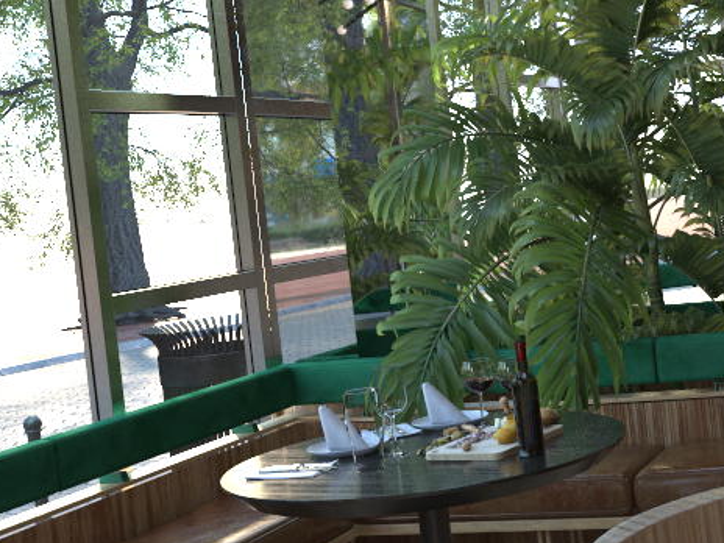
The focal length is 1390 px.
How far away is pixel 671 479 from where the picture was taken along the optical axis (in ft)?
14.6

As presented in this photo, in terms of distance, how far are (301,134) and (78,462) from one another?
173 cm

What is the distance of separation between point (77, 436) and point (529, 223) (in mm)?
1677

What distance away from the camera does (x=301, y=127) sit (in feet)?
18.4

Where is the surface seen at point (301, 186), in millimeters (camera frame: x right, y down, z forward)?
(-234, -342, 5645)

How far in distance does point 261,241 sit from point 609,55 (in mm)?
1601

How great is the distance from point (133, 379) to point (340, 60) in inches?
60.5

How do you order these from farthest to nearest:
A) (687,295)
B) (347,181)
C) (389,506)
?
(687,295)
(347,181)
(389,506)

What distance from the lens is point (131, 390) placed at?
16.6 feet

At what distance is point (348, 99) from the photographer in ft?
18.7

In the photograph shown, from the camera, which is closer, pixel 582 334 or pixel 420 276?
pixel 582 334

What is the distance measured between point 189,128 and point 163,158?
22 cm

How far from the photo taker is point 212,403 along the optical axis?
201 inches

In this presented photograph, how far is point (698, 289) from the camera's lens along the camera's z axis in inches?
306

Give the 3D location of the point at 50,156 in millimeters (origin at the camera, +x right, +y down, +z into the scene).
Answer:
(-1006, -381, 4775)

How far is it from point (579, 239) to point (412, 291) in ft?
3.94

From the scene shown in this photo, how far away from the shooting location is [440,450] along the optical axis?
12.2 ft

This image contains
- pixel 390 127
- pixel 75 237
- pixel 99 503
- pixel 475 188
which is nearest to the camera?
pixel 99 503

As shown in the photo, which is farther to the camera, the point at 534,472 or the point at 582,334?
the point at 582,334

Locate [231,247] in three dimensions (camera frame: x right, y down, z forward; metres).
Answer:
(-0.51, -0.10, 5.68)

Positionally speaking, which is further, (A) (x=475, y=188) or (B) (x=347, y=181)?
(B) (x=347, y=181)

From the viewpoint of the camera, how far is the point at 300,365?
559cm

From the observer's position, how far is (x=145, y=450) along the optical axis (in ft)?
15.6
